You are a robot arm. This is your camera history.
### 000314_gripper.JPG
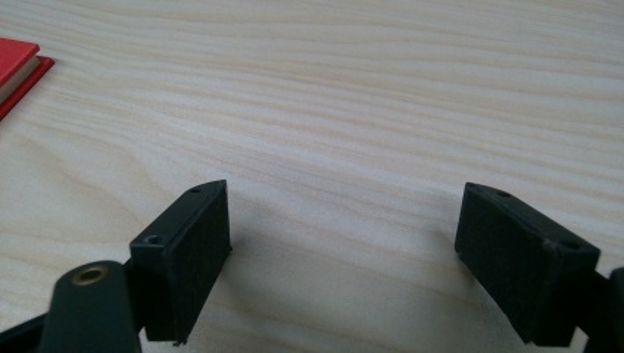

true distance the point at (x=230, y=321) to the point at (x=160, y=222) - 43 millimeters
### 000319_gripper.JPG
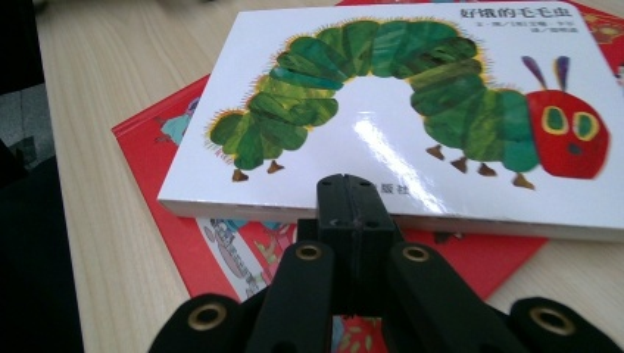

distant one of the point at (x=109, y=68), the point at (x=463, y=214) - the point at (x=109, y=68)
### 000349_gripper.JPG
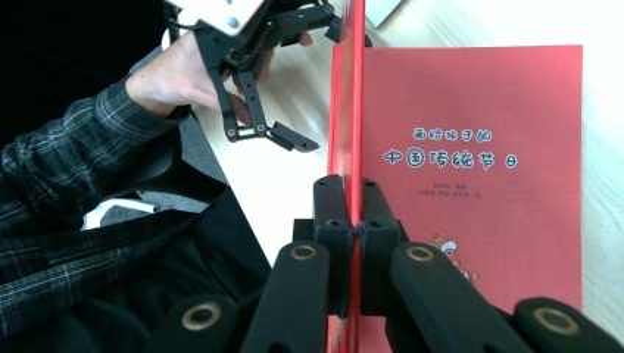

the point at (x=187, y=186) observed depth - 525 millimeters
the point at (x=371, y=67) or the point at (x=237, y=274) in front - the point at (x=371, y=67)
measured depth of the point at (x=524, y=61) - 233 millimeters
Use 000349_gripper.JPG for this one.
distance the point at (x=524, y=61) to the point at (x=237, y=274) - 387 millimeters
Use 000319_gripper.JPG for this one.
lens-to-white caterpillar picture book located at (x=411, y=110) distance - 133 millimeters
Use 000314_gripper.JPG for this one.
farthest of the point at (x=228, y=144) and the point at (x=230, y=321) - the point at (x=228, y=144)
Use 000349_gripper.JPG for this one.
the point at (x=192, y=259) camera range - 432 millimeters
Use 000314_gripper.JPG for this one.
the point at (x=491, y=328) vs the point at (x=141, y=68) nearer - the point at (x=491, y=328)
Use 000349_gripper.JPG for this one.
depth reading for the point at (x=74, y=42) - 1066 millimeters
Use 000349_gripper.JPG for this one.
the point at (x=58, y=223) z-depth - 389 millimeters
